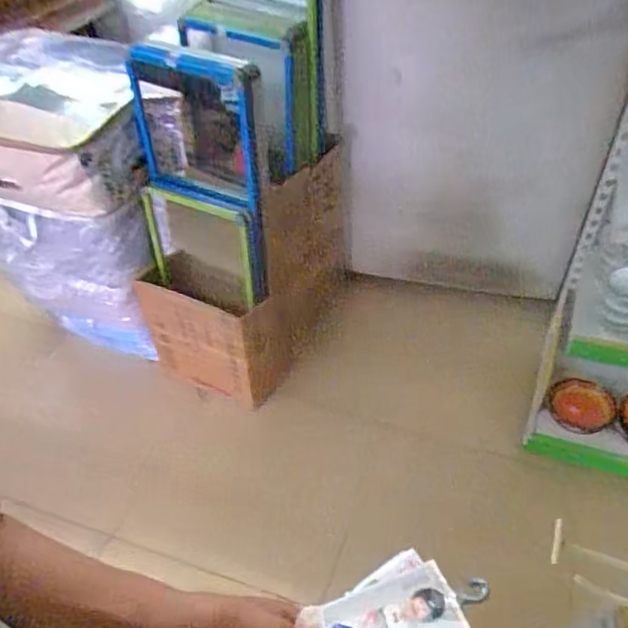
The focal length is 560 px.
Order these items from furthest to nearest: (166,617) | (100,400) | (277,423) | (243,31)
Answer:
(100,400) → (277,423) → (243,31) → (166,617)

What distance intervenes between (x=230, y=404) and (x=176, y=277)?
1.443 feet

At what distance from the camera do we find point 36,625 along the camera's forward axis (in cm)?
35.1

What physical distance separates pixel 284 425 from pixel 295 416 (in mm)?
51

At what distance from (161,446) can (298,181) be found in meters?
1.052

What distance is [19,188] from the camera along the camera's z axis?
1.560m

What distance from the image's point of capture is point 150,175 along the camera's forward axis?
1602 mm

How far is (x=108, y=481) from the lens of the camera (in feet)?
6.650

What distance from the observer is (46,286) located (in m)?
1.803

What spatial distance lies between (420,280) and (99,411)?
1.287m

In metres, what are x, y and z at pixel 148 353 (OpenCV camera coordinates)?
(-0.544, 0.144, 1.926)

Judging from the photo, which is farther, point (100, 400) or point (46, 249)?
point (100, 400)

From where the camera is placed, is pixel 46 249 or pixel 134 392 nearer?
pixel 46 249

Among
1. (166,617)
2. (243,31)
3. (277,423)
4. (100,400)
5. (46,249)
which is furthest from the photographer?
(100,400)

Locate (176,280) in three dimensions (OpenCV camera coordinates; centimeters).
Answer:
(-42.6, -8.9, 185.5)

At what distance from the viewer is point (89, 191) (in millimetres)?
1509

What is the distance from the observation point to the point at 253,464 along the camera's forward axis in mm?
1913

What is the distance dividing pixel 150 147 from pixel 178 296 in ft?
1.329

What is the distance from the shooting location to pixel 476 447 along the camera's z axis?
1628 millimetres

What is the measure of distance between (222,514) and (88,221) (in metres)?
1.019

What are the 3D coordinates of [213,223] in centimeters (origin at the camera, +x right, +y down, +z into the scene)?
(-27.0, -23.4, 163.2)

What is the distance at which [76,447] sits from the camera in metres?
2.105

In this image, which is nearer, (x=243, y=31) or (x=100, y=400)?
(x=243, y=31)
